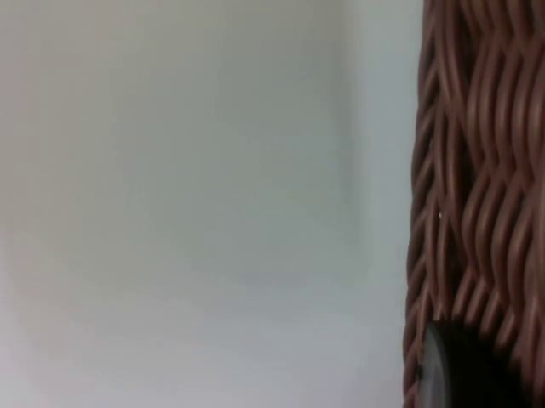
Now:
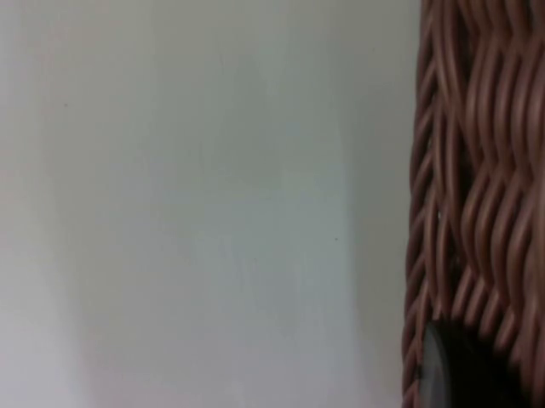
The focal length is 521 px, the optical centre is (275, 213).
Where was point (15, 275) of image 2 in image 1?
[111, 368]
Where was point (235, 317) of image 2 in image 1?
[252, 383]
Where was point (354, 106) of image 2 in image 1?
[331, 234]
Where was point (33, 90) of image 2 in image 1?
[121, 253]
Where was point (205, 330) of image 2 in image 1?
[232, 393]
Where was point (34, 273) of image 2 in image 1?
[122, 365]
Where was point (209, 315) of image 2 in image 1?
[234, 384]
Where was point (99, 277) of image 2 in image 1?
[162, 364]
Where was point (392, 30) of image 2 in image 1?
[357, 180]
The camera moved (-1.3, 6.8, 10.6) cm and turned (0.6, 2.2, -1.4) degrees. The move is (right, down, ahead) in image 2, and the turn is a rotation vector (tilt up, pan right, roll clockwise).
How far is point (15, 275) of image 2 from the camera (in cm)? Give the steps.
Match in image 1: (111, 368)
Lens distortion: small
Corrected for the turn = (111, 368) rotated by (-0.6, -2.2, 1.4) degrees = (84, 372)
Disparity in y = 372 − 275 = 97 px
Pixels from centre = 372 − 213 = 159 px
Depth = (focal length × move down − pixels from centre × move ahead) ÷ disparity = (521 × 6.8 − 159 × 10.6) ÷ 97 = (3542.8 − 1685.4) ÷ 97 = 1857.4 ÷ 97 = 19.1 cm
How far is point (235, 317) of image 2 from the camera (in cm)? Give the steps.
Match in image 1: (252, 383)
Lens distortion: small
Corrected for the turn = (252, 383) rotated by (-0.6, -2.2, 1.4) degrees = (228, 389)
Disparity in y = 389 − 317 = 72 px
Pixels from centre = 389 − 213 = 176 px
Depth = (focal length × move down − pixels from centre × move ahead) ÷ disparity = (521 × 6.8 − 176 × 10.6) ÷ 72 = (3542.8 − 1865.6) ÷ 72 = 1677.2 ÷ 72 = 23.3 cm
